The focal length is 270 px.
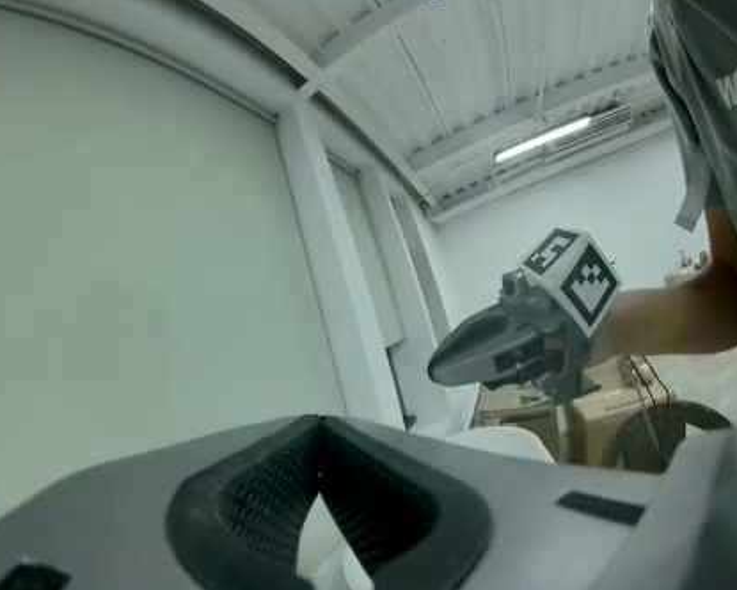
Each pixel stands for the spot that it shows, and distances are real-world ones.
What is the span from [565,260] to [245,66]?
1.43 metres

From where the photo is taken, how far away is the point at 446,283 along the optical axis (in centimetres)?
334.0

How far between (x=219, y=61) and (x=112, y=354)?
1.25 meters

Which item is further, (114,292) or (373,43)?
(373,43)

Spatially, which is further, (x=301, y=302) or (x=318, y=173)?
(x=318, y=173)

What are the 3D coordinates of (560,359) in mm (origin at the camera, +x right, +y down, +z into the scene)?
(177, 58, 225)

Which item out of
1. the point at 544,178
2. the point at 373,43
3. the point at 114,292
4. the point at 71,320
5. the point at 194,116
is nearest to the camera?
the point at 71,320

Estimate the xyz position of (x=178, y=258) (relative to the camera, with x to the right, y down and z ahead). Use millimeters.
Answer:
(-523, -103, 624)

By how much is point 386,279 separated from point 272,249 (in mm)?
1143

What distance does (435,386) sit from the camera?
74.80 inches

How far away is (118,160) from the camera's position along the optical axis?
1.635ft

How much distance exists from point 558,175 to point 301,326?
426.1 centimetres

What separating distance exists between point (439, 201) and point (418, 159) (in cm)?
140.7

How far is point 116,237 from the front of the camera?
0.47 m

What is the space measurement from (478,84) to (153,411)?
2878 millimetres

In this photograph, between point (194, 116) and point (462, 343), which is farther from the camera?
point (194, 116)

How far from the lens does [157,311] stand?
1.747ft

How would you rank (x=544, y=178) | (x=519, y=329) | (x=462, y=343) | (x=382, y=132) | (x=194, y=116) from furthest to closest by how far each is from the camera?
(x=544, y=178)
(x=382, y=132)
(x=194, y=116)
(x=462, y=343)
(x=519, y=329)

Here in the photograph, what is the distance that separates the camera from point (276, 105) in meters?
1.22

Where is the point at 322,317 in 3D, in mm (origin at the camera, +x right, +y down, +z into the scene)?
(-201, 99, 1163)

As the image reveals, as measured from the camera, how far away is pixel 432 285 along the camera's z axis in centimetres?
271.7

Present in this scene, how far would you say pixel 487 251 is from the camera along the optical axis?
379.7 cm

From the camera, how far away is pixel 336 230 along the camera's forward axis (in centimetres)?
120.4
